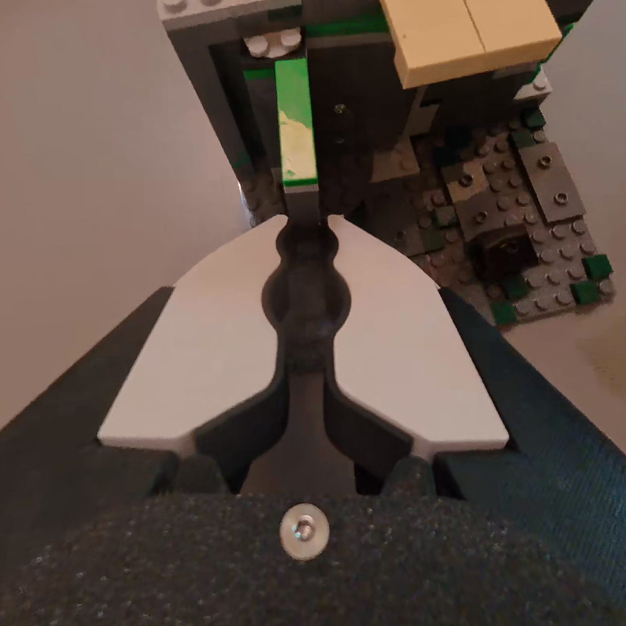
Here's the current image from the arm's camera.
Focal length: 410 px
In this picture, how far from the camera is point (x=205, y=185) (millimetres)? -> around 164 mm
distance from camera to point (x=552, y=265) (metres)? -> around 0.153 m
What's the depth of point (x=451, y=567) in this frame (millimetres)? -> around 51 mm
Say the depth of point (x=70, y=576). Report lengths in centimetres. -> around 5.0 cm
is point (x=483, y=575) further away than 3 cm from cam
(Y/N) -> Y
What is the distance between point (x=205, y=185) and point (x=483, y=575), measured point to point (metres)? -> around 0.154 m
